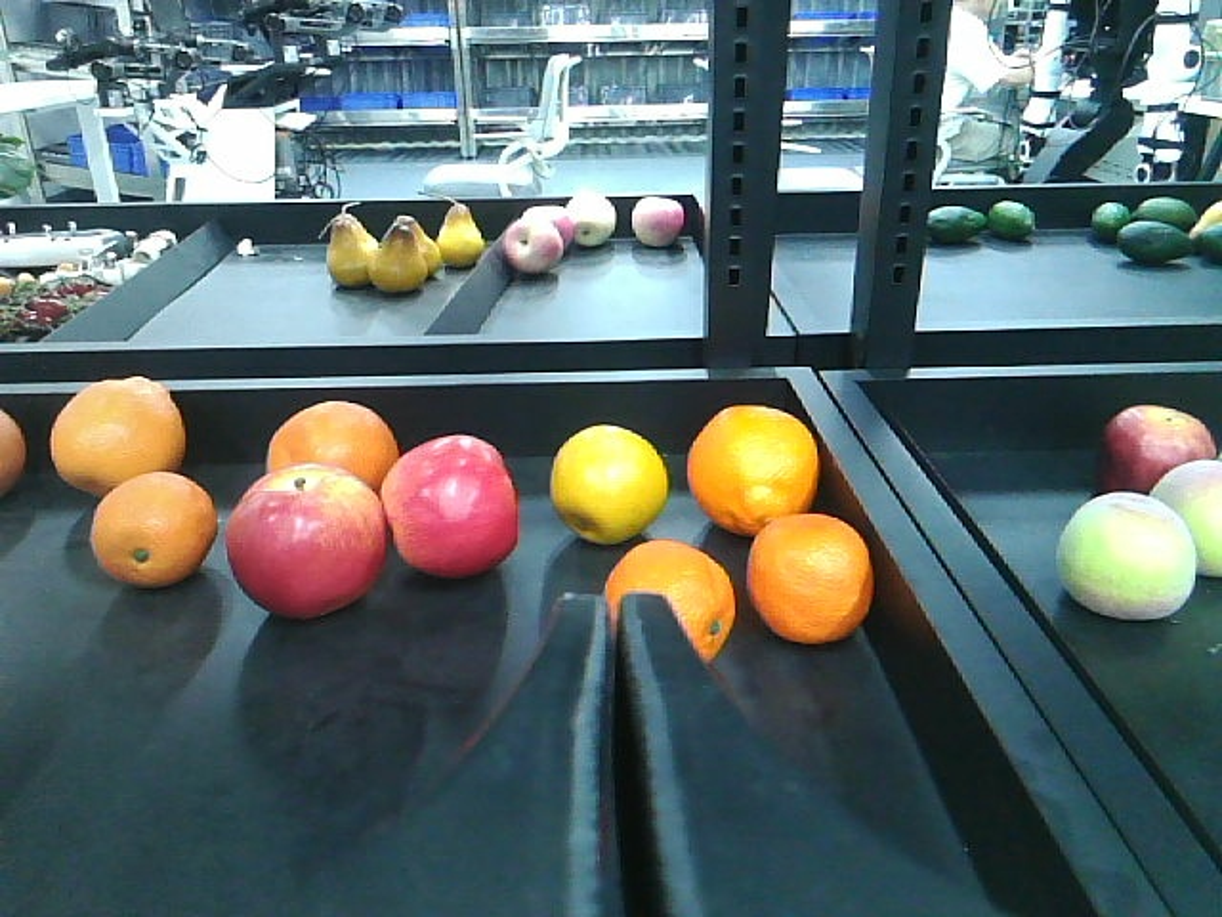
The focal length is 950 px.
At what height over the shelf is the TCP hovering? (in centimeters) 27.3
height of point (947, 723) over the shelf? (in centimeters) 3.8
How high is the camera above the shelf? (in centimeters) 35.0
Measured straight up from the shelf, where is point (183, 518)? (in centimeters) 4.8
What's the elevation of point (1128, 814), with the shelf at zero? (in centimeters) 7.0
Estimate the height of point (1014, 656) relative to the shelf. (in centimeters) 6.9
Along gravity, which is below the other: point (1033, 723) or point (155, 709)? point (155, 709)
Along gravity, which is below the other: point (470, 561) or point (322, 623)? point (322, 623)
